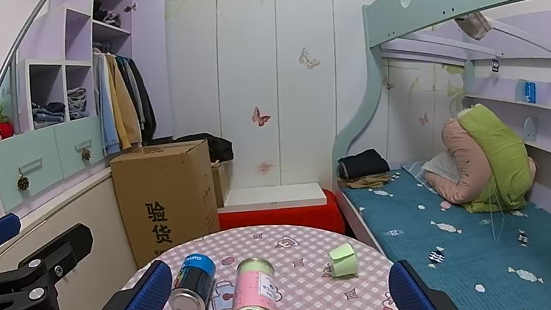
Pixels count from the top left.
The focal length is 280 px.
Operator: Which object lies further away from the lens, the small green cup or the bed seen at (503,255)? Reply in plain English.
Robot: The bed is more distant.
Operator: need width of the small green cup
Give it in centimetres. A rough figure will do. Reply in plain English.
Robot: It's about 5cm across.
Operator: How far would I have to move to get from the dark blue can seen at (193,284) to the cardboard box seen at (166,201) in a straight line (centimetres)? A rough figure will do. Reply in plain English.
Robot: About 90cm.
Operator: What's the depth to the cardboard box (centimetres)? A rough figure will do. Reply in plain English.
Robot: The cardboard box sits about 122cm away.
